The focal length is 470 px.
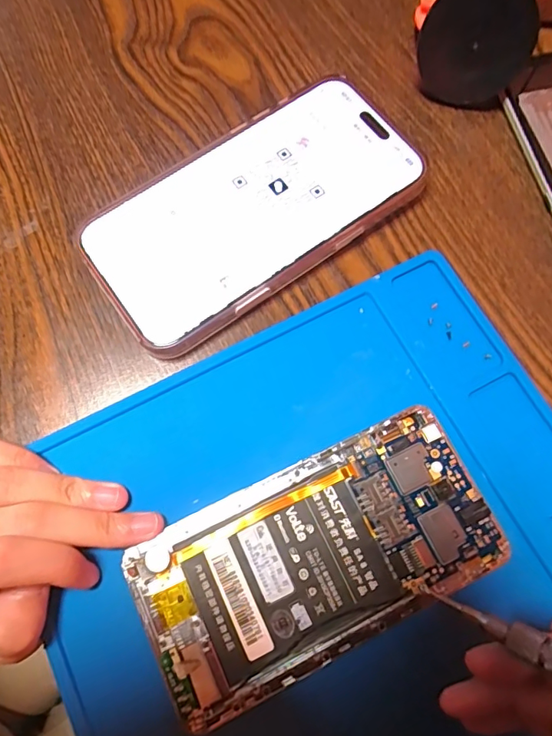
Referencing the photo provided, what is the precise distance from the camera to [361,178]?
22.9 centimetres

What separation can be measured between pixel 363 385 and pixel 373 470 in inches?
1.55

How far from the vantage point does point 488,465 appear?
20.3 centimetres

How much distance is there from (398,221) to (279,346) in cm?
9.1

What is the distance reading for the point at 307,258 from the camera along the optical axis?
220 mm

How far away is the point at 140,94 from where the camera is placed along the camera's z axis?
26.0cm

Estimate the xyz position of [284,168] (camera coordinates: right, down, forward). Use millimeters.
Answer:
(4, -98, 232)

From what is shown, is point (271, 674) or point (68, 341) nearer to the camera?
point (271, 674)

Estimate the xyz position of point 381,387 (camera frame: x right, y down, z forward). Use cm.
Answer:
(4.7, 0.9, 21.1)

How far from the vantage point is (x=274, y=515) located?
0.189 m

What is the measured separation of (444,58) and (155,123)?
0.506 ft

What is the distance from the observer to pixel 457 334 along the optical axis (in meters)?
0.220

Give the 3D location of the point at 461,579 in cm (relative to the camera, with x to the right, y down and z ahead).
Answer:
(7.2, 8.2, 18.2)

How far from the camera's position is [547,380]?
0.217 m

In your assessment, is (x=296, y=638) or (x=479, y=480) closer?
(x=296, y=638)

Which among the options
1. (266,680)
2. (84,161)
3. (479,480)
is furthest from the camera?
(84,161)

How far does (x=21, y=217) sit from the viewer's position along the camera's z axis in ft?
0.771

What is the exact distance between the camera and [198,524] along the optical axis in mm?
187

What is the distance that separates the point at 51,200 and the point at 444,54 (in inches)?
8.42

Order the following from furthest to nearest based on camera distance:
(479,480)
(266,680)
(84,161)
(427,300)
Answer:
1. (84,161)
2. (427,300)
3. (479,480)
4. (266,680)

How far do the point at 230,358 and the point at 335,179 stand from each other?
10.2 centimetres

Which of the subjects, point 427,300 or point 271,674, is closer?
point 271,674

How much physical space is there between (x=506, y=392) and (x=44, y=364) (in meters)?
0.209
